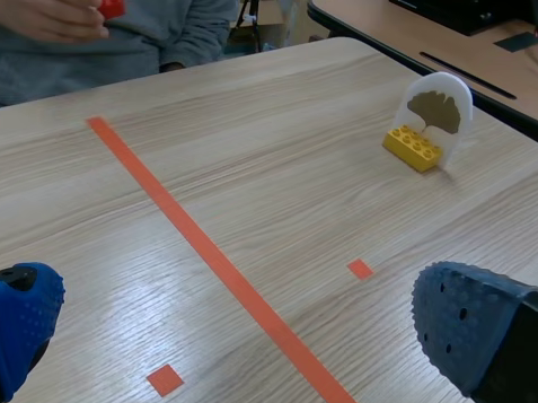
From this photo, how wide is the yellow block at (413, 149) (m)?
0.038 m

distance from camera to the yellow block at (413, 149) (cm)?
51.6 cm

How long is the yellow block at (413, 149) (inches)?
2.7 in

